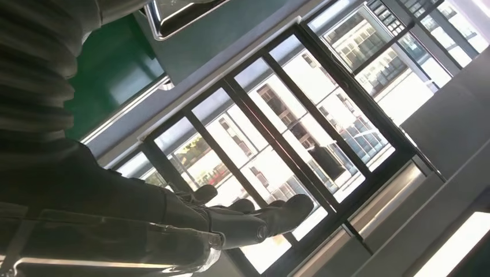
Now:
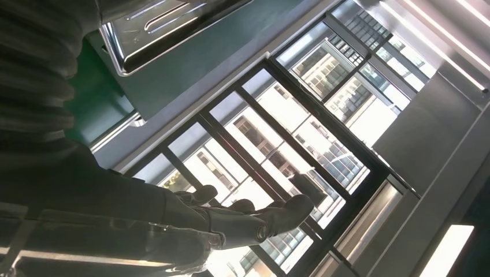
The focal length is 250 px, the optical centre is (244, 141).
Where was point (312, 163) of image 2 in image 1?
[334, 137]
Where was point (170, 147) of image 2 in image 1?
[194, 111]
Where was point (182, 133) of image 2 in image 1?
[206, 97]
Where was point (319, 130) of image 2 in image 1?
[344, 103]
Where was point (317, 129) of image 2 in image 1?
[343, 102]
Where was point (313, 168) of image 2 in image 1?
[335, 142]
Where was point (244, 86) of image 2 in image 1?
[271, 53]
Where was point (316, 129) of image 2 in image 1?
[341, 102]
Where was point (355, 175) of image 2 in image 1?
[377, 151]
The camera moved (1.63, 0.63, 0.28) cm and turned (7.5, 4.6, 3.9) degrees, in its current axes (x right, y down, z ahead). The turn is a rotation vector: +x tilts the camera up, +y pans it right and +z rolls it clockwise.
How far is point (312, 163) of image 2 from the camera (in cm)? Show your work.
Match in image 1: (334, 137)
Lens distortion: small
With the camera's turn undone = (334, 137) rotated by (-7.5, -4.6, -3.9) degrees = (313, 164)
Parallax in x = 313 - 312 = 1 px, too small to triangulate
Depth by eye: about 299.3 cm
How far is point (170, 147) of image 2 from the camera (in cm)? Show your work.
Match in image 1: (194, 111)
Lens distortion: small
With the camera's turn undone = (194, 111) rotated by (-7.5, -4.6, -3.9) degrees = (172, 148)
Parallax in x = 172 - 170 = 2 px, too small to triangulate
Depth by eye: about 289.0 cm
